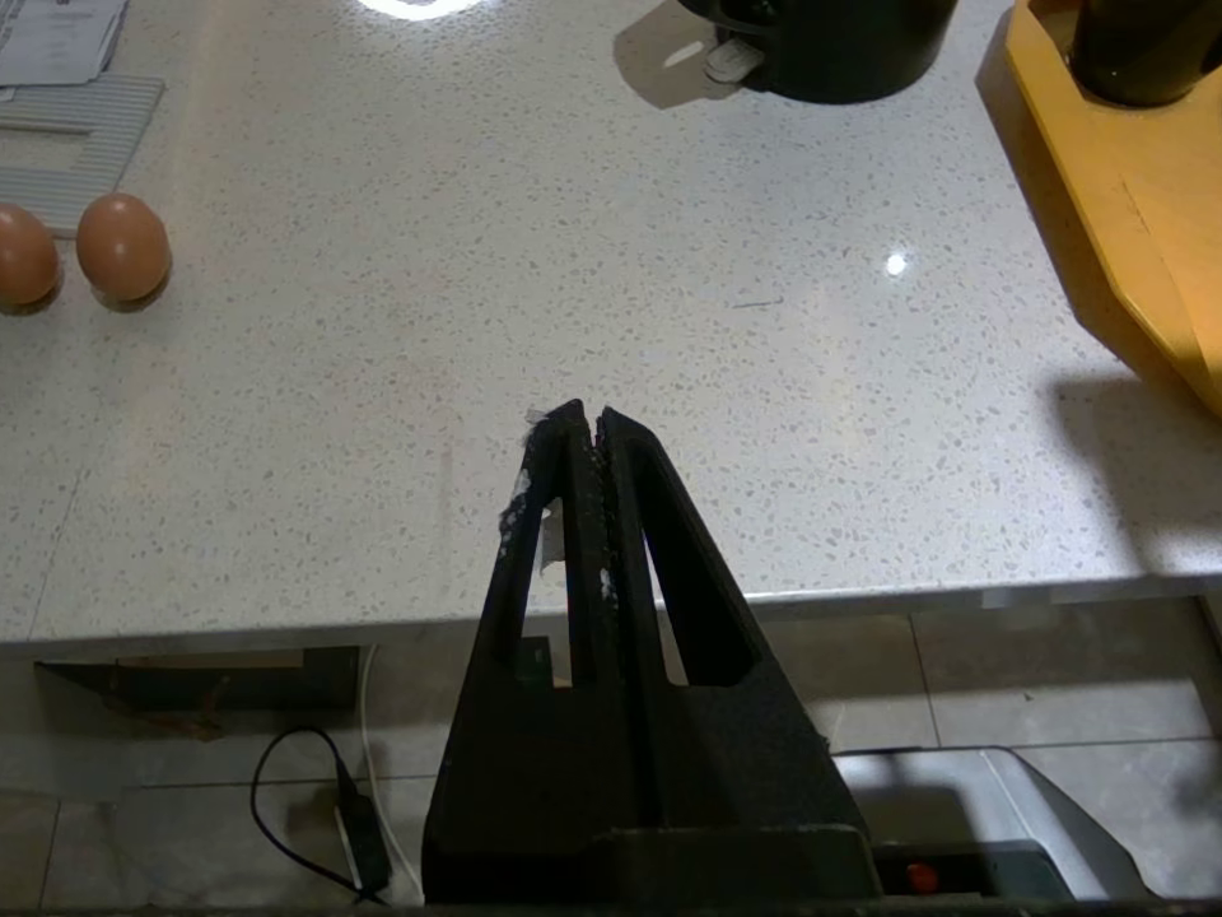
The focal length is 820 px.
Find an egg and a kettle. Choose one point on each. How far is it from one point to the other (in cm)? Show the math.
Egg: pixel (121, 227), depth ≈ 42.4 cm
Kettle: pixel (839, 52), depth ≈ 45.1 cm
Difference across the image ≈ 39.7 cm
Depth difference = 45.1 − 42.4 = 2.7 cm
Distance = √(difference across the image² + depth difference²) = √(39.7² + 2.7²) = 39.8 cm
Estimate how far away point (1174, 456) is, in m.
0.36
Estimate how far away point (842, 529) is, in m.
0.36
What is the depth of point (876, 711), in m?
1.10
